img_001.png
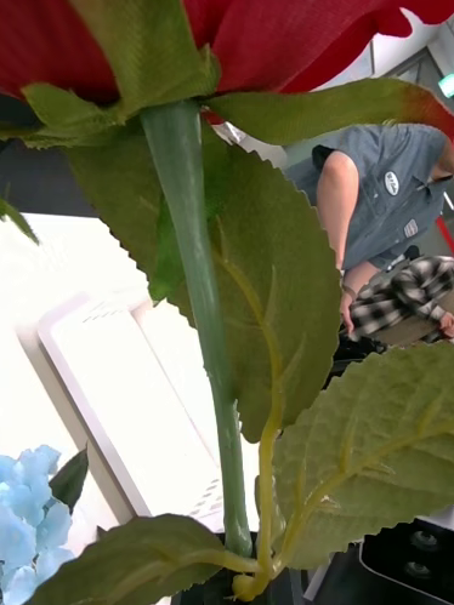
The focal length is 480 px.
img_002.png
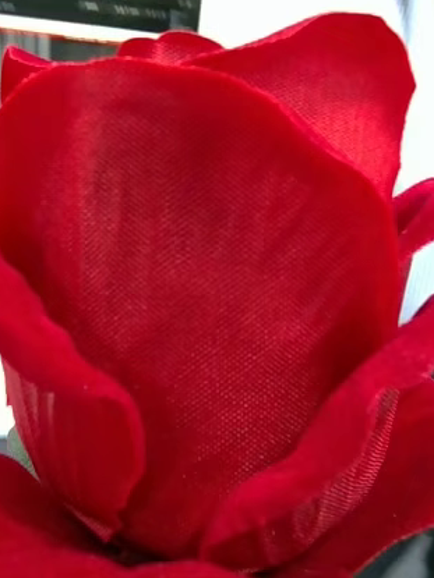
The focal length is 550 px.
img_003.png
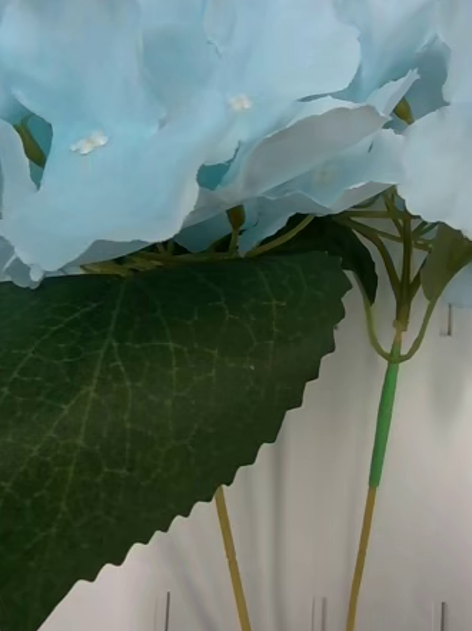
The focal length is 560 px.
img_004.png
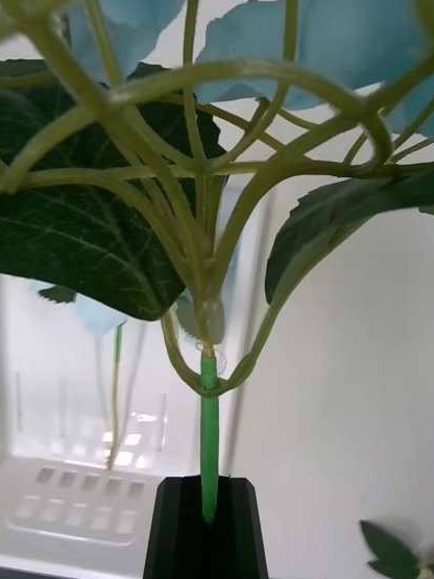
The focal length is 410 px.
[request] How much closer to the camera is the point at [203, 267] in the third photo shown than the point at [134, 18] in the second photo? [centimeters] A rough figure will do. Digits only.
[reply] 137
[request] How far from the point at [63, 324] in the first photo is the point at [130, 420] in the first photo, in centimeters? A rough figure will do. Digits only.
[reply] 18
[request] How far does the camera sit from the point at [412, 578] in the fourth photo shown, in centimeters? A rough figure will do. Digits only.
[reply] 48
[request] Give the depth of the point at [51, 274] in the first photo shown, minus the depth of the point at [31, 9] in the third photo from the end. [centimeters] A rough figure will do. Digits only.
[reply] -73
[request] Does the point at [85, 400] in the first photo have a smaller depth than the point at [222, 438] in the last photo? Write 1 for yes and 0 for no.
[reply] 0
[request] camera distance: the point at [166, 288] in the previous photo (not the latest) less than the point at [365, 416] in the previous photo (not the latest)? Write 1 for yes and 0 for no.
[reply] 1
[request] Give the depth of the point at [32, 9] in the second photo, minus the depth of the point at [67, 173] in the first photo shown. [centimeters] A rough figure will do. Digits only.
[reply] -98
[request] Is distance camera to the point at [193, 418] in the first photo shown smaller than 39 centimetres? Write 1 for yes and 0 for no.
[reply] 0
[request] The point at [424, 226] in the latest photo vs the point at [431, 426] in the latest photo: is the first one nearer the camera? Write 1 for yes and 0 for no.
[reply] 1
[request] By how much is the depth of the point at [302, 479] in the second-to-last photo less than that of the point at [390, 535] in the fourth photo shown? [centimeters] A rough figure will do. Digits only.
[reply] 25
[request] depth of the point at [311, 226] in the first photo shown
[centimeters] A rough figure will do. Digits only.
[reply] 8
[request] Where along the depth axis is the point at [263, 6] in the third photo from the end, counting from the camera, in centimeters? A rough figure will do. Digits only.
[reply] 154
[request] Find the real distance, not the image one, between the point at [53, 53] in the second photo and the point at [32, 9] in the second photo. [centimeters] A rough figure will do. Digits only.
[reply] 12
